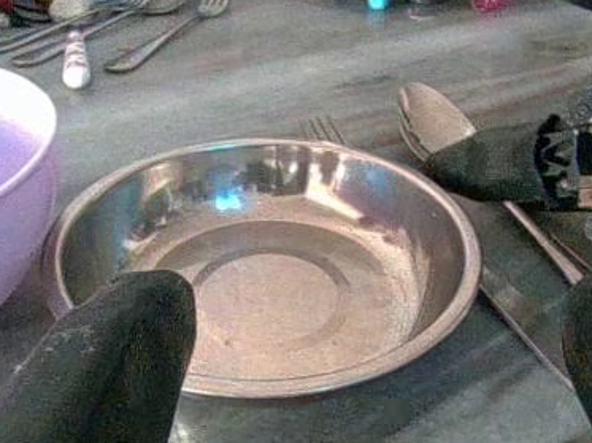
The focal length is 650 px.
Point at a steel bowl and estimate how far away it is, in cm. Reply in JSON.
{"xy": [330, 264], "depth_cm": 24.9}
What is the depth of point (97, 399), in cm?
6.6
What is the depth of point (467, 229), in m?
0.23
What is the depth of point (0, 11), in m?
0.45
